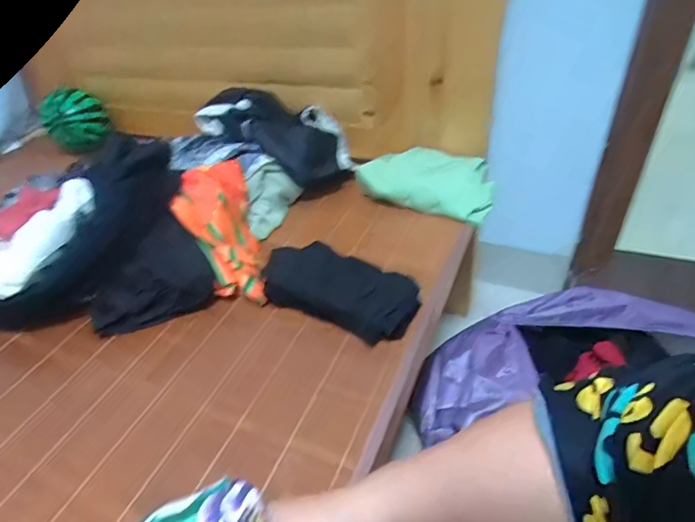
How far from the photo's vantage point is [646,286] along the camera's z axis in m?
1.32

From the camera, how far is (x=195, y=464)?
0.47 m

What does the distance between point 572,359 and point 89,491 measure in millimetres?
779

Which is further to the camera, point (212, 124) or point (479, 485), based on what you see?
point (212, 124)

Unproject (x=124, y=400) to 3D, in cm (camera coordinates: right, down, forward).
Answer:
(-26.4, 16.5, 53.0)

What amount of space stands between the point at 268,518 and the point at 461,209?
25.85 inches

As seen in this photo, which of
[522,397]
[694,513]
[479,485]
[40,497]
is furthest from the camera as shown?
[522,397]

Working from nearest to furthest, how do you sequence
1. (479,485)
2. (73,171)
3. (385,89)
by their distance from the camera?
(479,485), (73,171), (385,89)

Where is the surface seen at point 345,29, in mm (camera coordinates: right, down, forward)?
(-5, -455, 878)

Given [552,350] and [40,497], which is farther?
[552,350]

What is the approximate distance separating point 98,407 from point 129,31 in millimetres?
991

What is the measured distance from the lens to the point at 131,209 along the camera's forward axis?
24.33 inches

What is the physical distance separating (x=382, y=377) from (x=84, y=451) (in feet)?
1.10

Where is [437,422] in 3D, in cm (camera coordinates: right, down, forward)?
(14.9, 26.6, 73.6)

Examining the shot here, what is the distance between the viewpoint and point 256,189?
767 mm

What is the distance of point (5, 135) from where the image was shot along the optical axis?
1.23 metres

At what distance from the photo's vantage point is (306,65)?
99.3 cm

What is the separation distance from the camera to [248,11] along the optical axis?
1.00 metres

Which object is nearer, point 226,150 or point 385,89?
point 226,150

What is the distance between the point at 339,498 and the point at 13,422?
1.434 ft

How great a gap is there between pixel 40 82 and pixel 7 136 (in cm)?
18.1

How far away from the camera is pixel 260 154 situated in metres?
0.76

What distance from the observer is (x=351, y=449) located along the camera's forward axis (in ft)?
1.46
